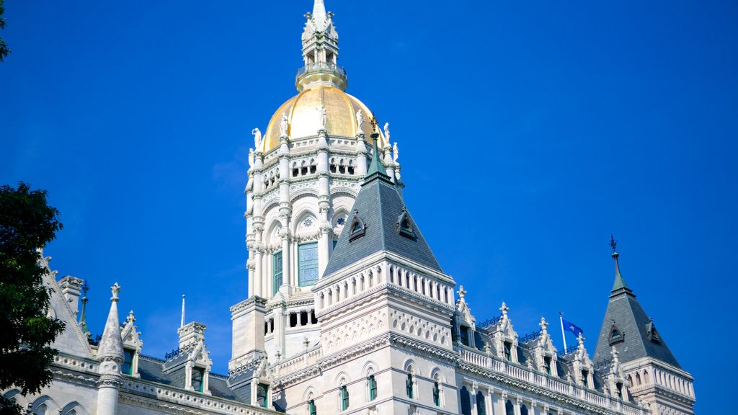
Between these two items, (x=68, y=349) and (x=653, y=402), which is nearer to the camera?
(x=68, y=349)

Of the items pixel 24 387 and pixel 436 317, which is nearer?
pixel 24 387

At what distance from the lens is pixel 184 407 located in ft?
165

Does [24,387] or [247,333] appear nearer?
[24,387]

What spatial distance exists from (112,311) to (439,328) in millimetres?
17652

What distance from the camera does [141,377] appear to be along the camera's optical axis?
51.9 metres

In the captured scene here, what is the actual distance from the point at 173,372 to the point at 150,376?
1.51 m

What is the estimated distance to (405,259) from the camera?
5566cm

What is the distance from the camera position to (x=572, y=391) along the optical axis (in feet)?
216

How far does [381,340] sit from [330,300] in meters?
5.37

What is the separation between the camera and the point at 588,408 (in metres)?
66.5

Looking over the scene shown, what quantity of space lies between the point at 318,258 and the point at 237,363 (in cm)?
1525

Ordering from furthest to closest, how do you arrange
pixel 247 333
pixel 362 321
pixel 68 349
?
pixel 247 333
pixel 362 321
pixel 68 349

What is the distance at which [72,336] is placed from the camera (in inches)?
1812

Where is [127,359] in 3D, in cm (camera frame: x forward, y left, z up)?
(5088, 1170, -734)

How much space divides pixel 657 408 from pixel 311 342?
2436 centimetres

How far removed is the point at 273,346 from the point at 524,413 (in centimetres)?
2092

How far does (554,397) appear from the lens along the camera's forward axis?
63.8 metres

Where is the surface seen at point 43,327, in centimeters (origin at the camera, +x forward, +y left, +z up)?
(3238, 1002, -370)

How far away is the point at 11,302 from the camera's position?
102 feet

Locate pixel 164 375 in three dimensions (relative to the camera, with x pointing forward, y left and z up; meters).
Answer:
(54.00, 10.50, -8.65)

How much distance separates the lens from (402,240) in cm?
5722

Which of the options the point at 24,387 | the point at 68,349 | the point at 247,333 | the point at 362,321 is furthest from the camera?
the point at 247,333
